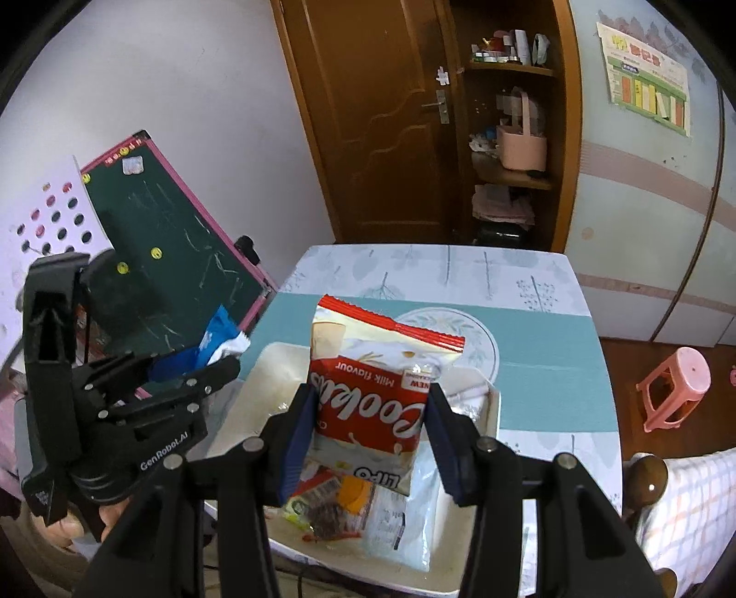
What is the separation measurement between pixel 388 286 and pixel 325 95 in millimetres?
1368

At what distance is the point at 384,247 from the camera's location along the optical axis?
0.672 meters

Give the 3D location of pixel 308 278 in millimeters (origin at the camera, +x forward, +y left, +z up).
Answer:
(638, 139, 89)

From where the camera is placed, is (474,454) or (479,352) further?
(479,352)

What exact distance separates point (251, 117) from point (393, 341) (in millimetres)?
1396

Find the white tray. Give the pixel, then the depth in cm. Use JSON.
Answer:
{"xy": [276, 364], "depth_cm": 39.7}

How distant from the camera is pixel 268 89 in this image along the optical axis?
1.015 meters

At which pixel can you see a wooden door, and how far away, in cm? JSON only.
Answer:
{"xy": [368, 115], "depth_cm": 125.1}

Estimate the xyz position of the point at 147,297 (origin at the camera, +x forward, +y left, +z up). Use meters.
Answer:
(0.538, 0.549, 0.046)

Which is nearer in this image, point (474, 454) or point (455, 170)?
point (474, 454)

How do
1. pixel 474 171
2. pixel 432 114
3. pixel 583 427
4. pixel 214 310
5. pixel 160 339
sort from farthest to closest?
pixel 474 171
pixel 432 114
pixel 214 310
pixel 160 339
pixel 583 427

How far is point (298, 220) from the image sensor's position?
1.500m

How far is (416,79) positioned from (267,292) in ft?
4.129

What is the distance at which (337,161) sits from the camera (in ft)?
4.968

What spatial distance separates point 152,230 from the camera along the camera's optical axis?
0.552 meters

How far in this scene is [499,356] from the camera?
40.2 cm

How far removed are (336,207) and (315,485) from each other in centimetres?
175.7

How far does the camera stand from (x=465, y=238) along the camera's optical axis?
1.587m

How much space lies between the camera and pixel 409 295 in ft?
1.758

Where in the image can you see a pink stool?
(672, 387)
